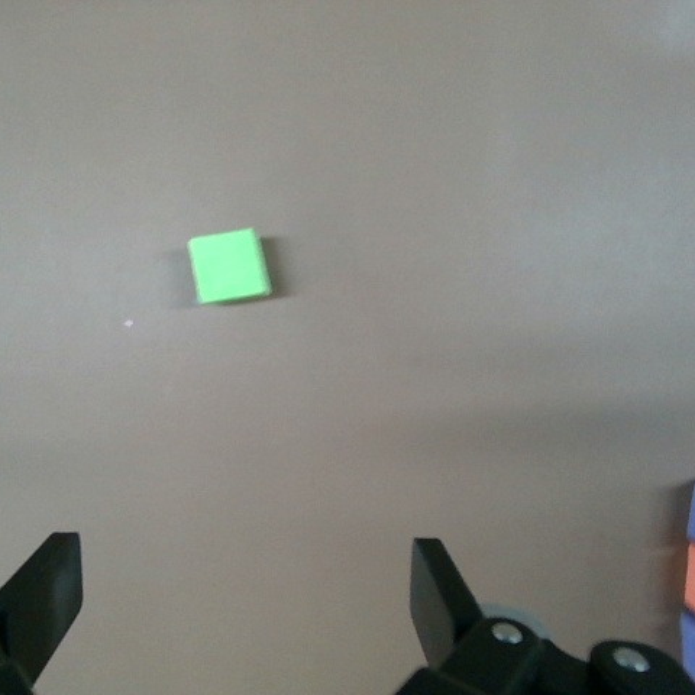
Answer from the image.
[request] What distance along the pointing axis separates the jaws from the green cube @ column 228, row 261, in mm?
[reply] 357 mm
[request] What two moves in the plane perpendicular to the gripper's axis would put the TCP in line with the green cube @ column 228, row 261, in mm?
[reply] 40 mm left, 115 mm up
